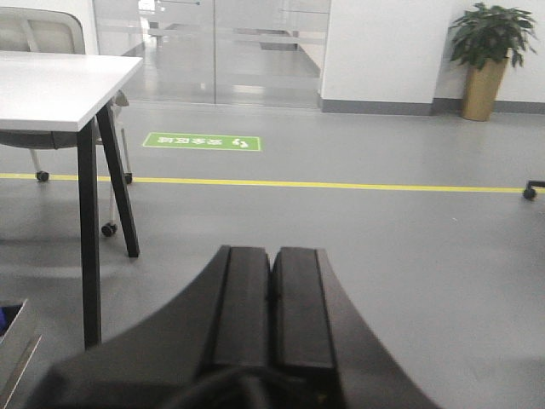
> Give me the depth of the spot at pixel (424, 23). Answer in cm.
I'd estimate 347.8 cm.
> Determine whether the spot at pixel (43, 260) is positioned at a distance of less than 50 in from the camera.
Nope
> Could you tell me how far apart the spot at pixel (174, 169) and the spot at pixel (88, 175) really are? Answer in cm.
Close to 136.5 cm.
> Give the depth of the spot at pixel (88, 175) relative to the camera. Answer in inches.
Around 41.5 in.
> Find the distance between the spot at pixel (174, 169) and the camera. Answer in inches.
Estimated at 95.1 in.
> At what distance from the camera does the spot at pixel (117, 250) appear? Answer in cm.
Its depth is about 165.7 cm.
